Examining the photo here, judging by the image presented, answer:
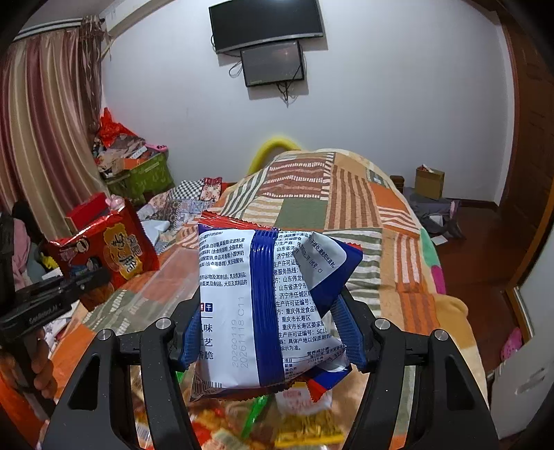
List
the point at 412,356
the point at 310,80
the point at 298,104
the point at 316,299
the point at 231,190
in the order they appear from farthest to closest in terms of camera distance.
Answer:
the point at 298,104 → the point at 310,80 → the point at 231,190 → the point at 316,299 → the point at 412,356

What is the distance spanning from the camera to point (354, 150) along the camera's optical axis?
1386 mm

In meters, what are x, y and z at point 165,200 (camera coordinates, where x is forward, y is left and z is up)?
(1.083, 0.587, 0.161)

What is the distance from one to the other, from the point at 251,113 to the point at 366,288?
4.724 feet

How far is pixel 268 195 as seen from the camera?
1.819ft

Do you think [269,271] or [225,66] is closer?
[269,271]

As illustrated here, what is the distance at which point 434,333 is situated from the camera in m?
0.060

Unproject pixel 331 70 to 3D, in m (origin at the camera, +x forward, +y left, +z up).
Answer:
(1.080, -0.396, 1.050)

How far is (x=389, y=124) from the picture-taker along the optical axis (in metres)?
1.204

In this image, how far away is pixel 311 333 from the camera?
0.077 meters

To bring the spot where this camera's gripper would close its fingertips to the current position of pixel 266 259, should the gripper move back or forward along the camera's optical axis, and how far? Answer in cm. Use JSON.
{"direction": "back", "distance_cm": 4.0}

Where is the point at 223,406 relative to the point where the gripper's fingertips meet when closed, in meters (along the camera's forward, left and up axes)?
(0.019, 0.046, -0.130)

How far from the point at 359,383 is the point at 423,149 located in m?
1.671

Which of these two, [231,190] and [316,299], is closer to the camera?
[316,299]

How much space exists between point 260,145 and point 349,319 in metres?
1.584

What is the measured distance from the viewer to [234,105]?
1361mm

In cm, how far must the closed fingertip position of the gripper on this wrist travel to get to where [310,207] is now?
39.1

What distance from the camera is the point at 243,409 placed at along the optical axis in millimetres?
155

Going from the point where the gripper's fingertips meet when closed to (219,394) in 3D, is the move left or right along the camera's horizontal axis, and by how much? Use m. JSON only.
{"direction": "left", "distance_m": 0.024}

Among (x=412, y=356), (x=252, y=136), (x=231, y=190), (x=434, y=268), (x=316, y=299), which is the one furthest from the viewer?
(x=252, y=136)

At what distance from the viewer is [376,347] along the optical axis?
0.211ft

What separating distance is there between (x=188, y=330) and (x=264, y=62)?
4.921 ft

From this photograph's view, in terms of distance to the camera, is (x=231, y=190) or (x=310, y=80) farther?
(x=310, y=80)

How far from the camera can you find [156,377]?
1.82 inches

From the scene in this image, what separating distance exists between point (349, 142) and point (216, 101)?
1.017 metres

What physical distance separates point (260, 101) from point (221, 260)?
5.006 ft

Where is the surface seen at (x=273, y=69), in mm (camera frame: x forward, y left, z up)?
(1093, -15, 1031)
